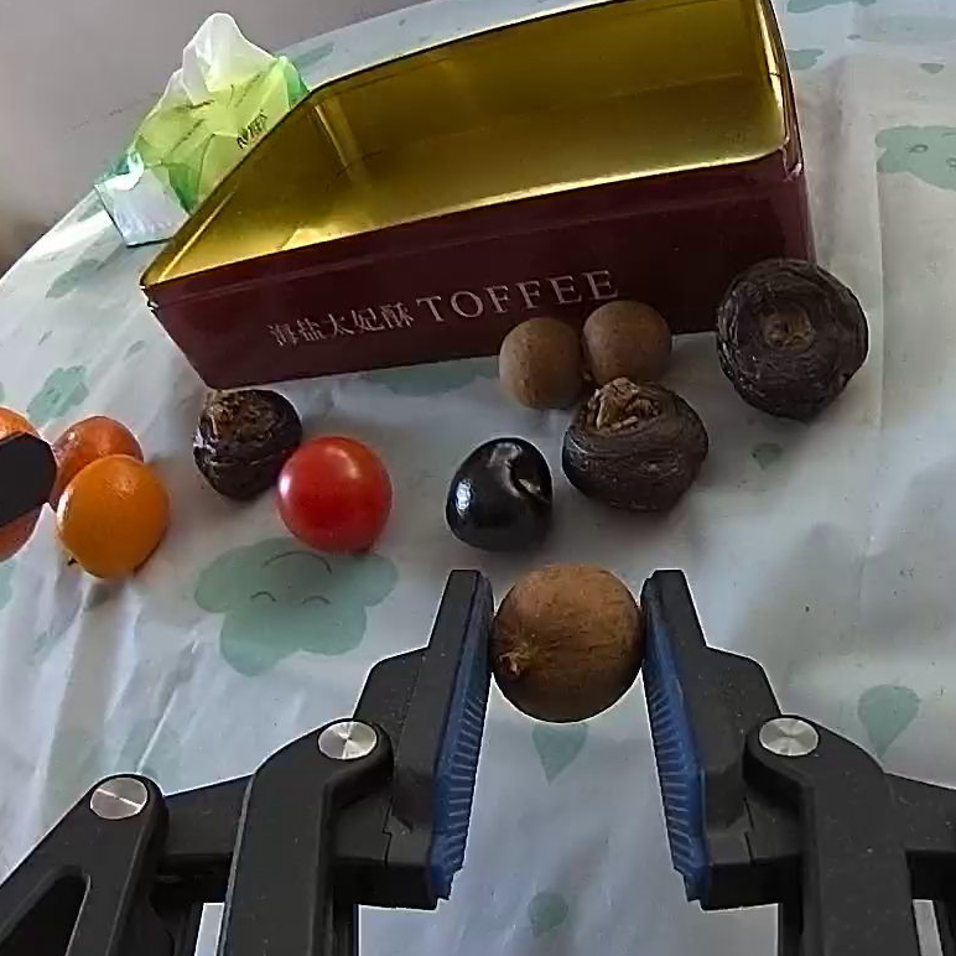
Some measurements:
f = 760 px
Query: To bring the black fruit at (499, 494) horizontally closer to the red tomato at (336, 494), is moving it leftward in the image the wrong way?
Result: no
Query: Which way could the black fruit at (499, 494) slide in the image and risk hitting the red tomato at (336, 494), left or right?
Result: left
